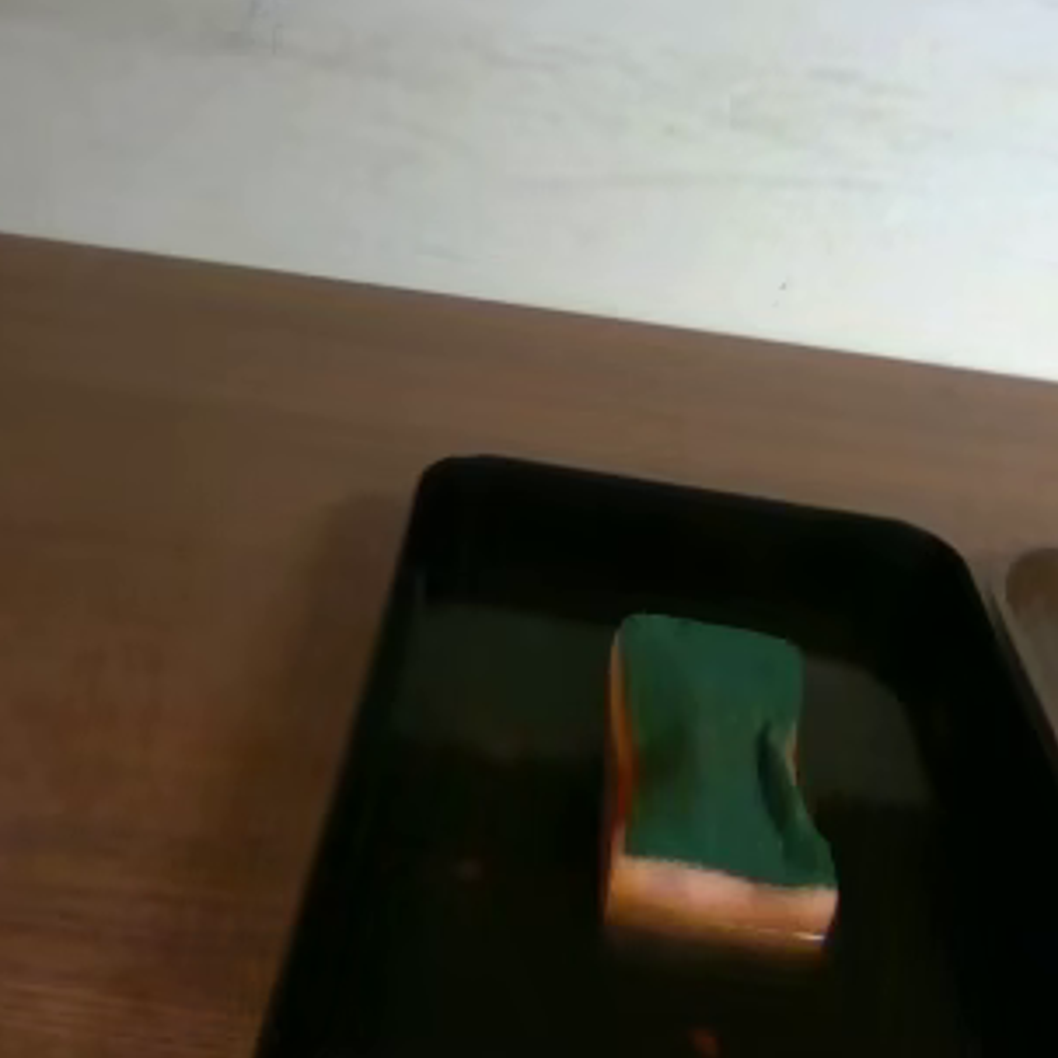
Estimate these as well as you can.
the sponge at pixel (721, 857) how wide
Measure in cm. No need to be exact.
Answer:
5
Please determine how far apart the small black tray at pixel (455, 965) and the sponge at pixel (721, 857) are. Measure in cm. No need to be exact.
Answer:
7
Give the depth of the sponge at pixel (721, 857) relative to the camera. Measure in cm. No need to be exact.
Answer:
28
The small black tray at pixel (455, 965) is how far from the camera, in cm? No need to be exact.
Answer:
27
